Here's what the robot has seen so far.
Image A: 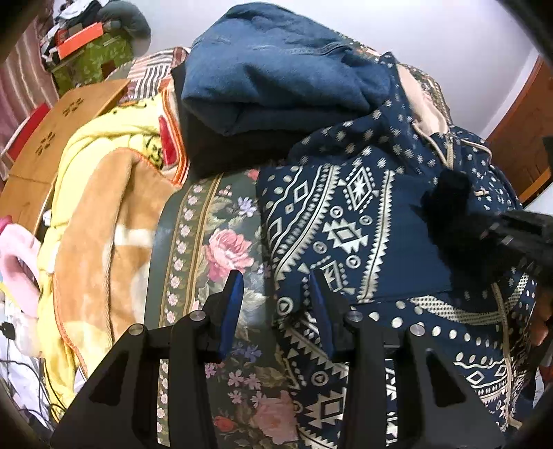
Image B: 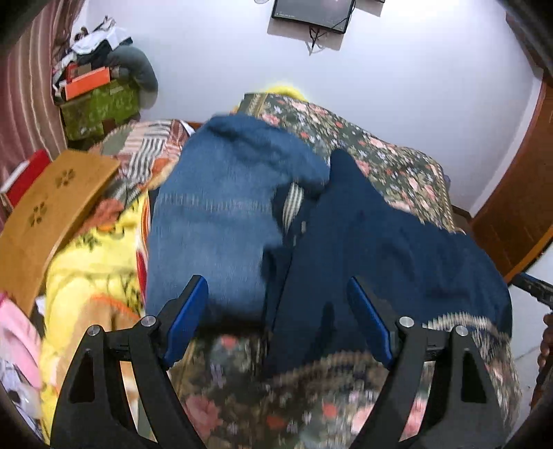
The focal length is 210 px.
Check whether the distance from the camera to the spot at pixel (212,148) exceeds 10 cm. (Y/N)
Y.

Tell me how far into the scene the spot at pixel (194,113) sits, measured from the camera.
118.2 cm.

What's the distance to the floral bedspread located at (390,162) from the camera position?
51.6 cm.

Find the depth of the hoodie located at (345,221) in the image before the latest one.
17.8 cm.

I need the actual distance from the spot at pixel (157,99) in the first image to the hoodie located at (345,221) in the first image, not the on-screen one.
35.7 cm.

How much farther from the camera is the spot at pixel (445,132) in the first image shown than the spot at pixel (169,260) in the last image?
8.1 cm.

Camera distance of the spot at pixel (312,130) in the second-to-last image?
20.6 cm.

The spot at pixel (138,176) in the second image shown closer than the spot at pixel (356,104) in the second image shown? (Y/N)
Y.

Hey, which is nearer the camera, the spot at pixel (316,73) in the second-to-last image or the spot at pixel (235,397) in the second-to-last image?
The spot at pixel (235,397) in the second-to-last image.

